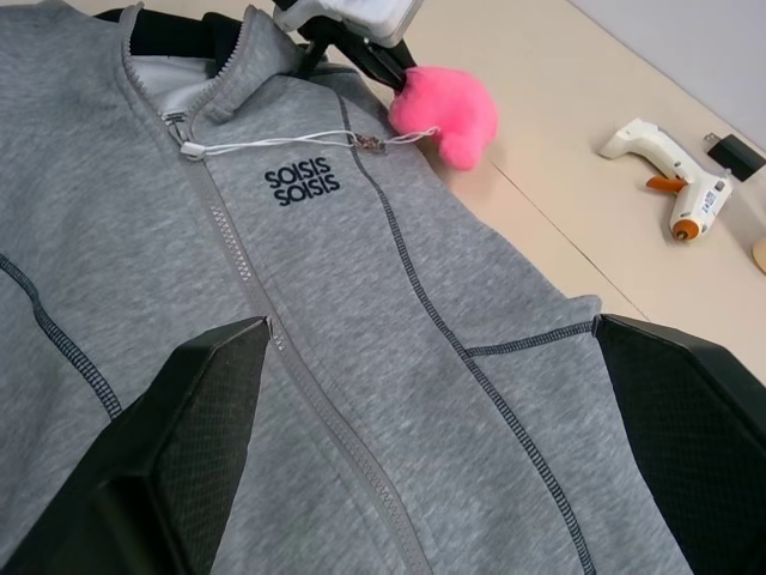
1. Please, the length of the small dark chest logo at x=301, y=187?
[A] 247 millimetres [B] 133 millimetres [C] 72 millimetres [D] 39 millimetres
[D] 39 millimetres
2. Say the depth of the small dark chest logo at x=301, y=187.
[A] 161 millimetres [B] 291 millimetres [C] 89 millimetres
[B] 291 millimetres
